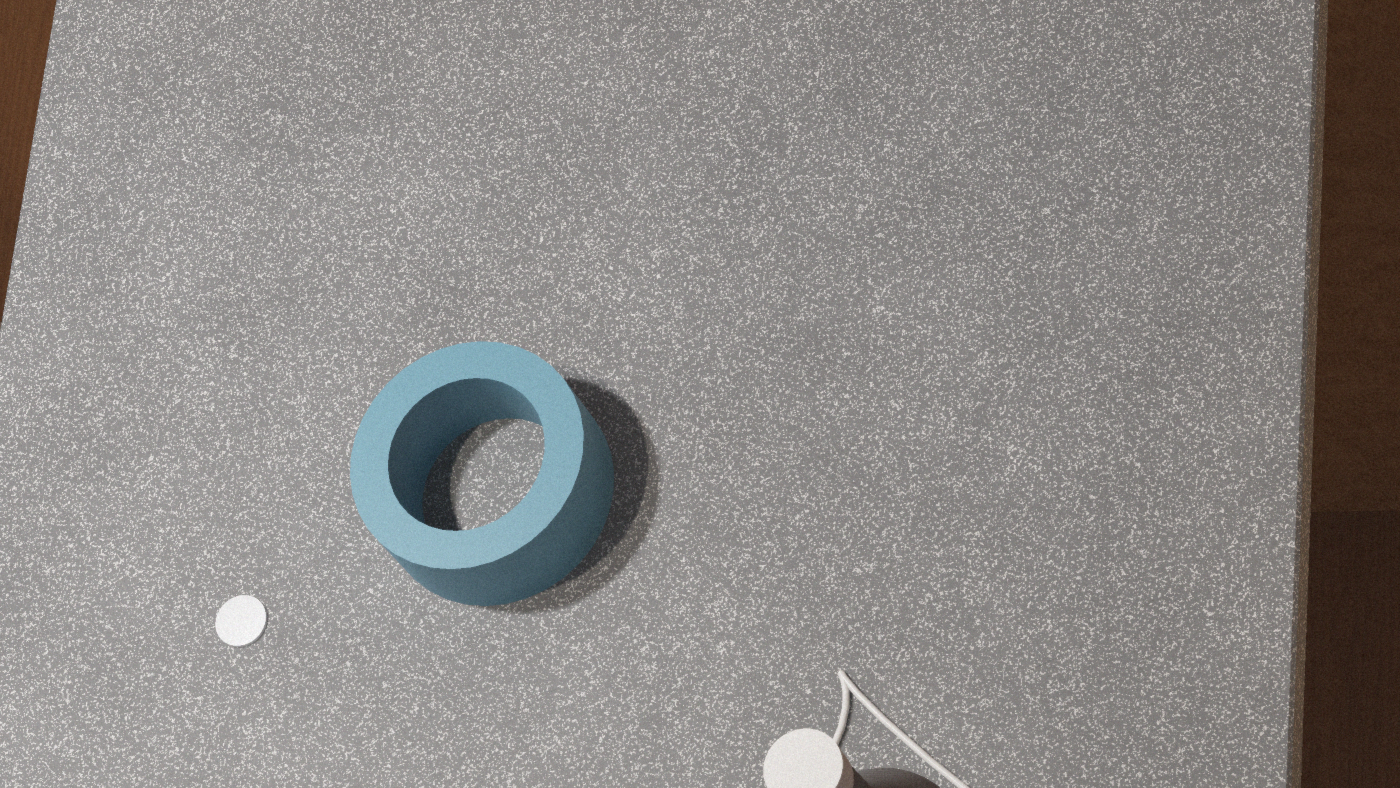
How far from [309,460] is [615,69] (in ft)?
0.796

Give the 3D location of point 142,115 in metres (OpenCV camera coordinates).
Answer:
(-0.281, -0.140, 2.070)

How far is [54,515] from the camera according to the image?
1991mm

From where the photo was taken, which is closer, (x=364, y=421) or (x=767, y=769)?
(x=767, y=769)

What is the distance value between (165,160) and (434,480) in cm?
24.1

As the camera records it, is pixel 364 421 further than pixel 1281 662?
Yes

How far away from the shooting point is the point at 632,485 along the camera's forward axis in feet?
6.269

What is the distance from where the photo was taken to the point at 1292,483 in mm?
1821

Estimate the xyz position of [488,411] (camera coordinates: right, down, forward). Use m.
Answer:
(-0.100, 0.008, 1.936)

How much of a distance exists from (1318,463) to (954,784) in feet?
3.051

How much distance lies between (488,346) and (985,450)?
0.773 ft

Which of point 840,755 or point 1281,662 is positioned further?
point 1281,662

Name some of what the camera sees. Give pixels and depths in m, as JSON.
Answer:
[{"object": "coin", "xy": [241, 621], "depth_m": 1.937}]

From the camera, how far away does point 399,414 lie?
190.4 cm

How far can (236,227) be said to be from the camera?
2.028 m

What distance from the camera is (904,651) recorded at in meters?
1.840

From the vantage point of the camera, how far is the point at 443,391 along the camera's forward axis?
75.15 inches

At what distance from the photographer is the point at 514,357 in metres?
1.900
